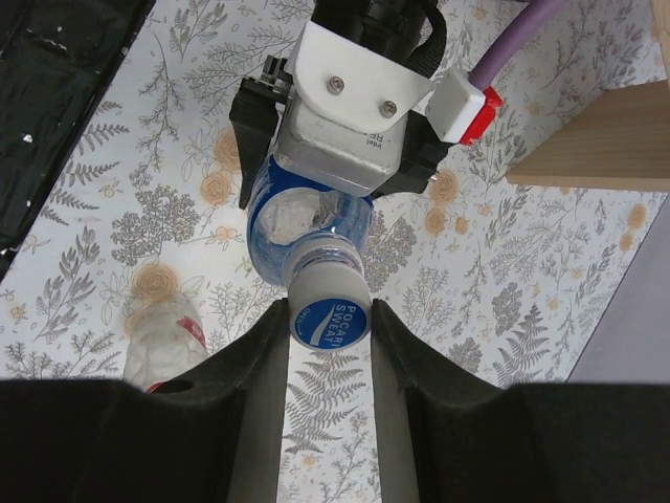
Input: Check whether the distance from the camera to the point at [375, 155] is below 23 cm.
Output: Yes
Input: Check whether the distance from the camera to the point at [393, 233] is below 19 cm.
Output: No
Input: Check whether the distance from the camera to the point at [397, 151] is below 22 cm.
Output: Yes
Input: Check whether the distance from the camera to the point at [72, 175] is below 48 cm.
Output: Yes
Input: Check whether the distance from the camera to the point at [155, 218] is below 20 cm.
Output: No
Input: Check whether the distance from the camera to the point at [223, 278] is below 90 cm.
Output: Yes
